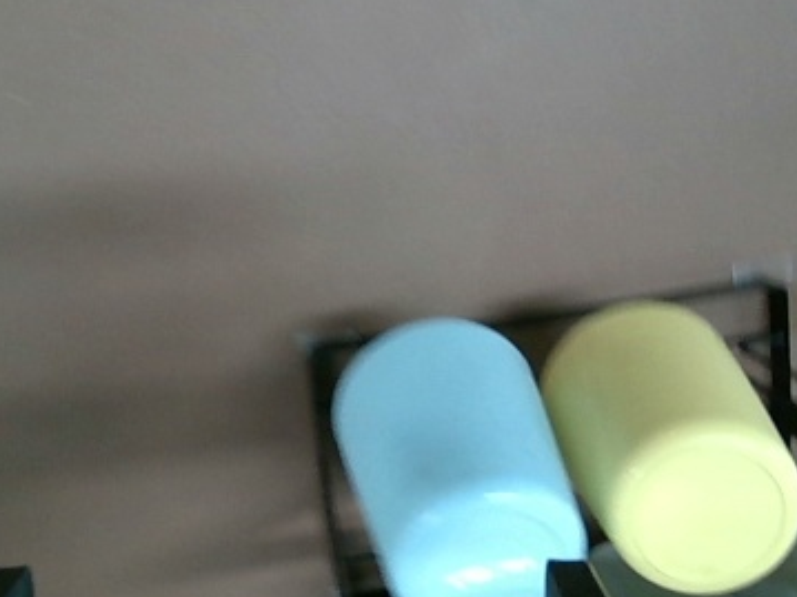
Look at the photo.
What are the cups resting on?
A black wire rack
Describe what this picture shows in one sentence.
A light blue cup and a yellow cup rest bottom-out on a black wire rack against a plain brownish-grey surface.
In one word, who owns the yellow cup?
Unknown
Could you tell me how far to the left or right the light blue cup located at 454,478 is from the fingers? Answer in mm.
right by 41
